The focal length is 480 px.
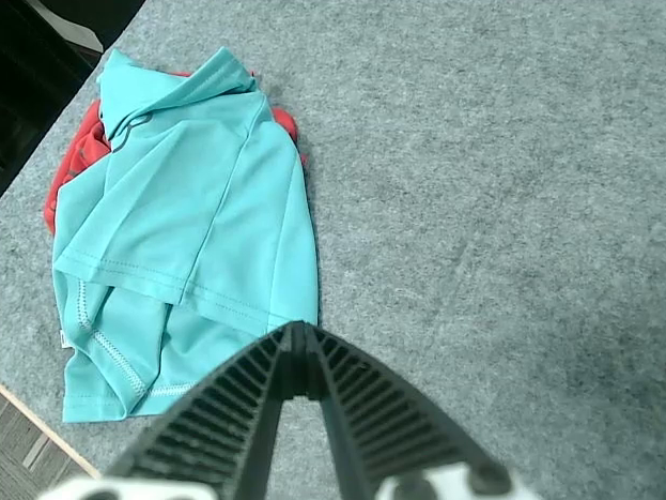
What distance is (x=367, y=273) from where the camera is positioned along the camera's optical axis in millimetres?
316

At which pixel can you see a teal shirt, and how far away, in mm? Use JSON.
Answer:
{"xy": [187, 209], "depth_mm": 324}

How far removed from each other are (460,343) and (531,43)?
0.219 m

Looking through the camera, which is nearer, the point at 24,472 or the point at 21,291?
the point at 21,291

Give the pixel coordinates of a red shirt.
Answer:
(74, 166)

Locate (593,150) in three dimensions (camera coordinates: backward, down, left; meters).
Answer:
(-0.308, -0.063, -0.166)

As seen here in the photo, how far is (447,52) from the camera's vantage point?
1.178 feet

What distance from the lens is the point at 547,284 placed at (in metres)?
0.287

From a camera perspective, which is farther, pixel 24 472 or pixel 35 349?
pixel 24 472

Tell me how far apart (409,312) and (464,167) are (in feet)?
0.343

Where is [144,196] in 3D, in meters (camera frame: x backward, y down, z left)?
(-0.316, -0.035, 0.123)

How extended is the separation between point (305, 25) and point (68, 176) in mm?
221

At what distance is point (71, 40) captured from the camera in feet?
3.091

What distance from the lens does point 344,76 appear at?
37.5 cm

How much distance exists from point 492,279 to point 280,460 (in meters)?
0.168

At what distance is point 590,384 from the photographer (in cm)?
26.5

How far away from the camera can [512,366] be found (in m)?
0.277

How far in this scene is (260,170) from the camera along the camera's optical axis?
1.100 ft
